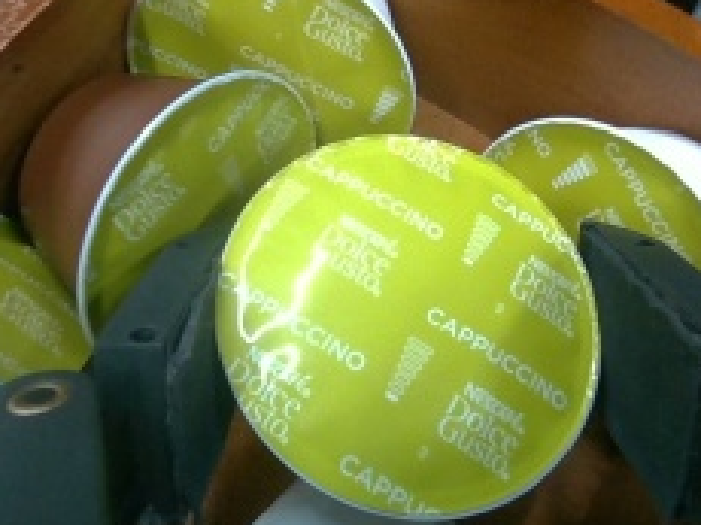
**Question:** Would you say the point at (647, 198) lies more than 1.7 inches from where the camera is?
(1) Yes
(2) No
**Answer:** 1

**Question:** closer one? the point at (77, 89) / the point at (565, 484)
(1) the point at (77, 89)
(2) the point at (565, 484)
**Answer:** 1

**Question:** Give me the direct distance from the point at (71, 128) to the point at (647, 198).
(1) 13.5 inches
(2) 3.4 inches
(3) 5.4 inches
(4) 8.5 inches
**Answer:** 2

